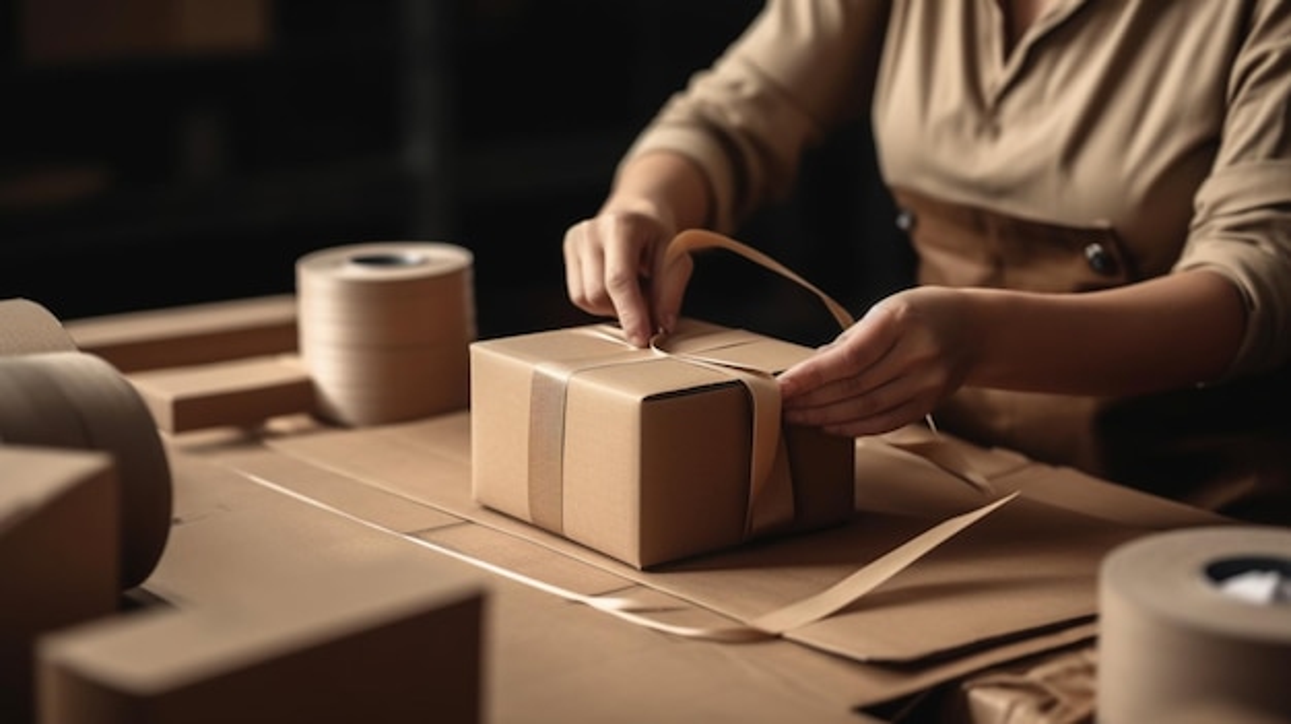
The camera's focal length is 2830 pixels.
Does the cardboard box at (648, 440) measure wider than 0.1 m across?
yes
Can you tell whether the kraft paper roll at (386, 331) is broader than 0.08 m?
yes
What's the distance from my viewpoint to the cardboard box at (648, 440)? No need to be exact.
2.0 m
